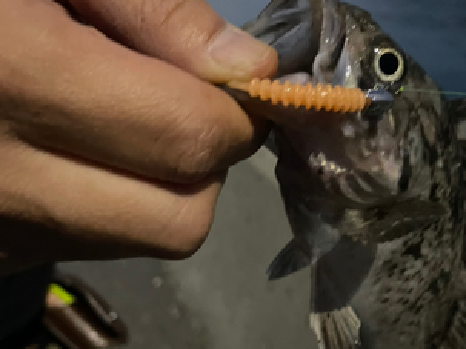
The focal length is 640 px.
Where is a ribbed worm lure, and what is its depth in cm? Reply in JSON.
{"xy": [308, 96], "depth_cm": 15.1}
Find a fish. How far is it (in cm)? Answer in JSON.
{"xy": [379, 216], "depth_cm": 20.8}
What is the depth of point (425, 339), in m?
0.250
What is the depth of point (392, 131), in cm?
19.2
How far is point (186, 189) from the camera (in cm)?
17.6
